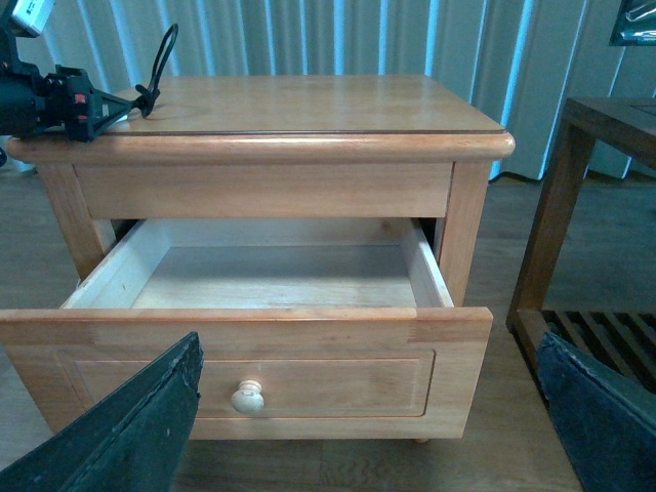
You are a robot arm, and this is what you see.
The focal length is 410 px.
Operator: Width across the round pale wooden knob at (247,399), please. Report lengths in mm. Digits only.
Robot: 23
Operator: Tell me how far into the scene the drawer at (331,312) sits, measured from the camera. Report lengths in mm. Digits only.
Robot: 300
